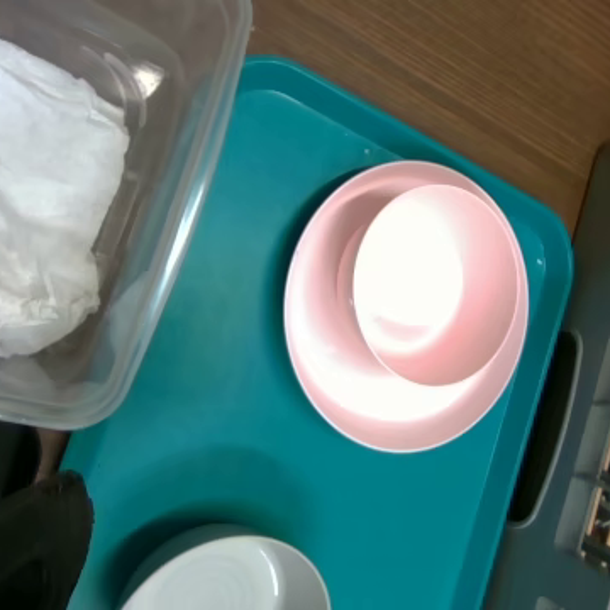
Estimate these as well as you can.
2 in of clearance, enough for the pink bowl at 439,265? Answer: no
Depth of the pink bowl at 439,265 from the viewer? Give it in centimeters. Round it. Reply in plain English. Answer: The pink bowl at 439,265 is at a depth of 38 cm.
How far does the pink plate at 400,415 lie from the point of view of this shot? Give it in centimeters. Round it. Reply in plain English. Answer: The distance between the lens and the pink plate at 400,415 is 37 cm.
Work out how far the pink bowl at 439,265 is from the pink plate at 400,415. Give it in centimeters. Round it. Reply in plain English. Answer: From the pink bowl at 439,265 to the pink plate at 400,415 it is 11 cm.
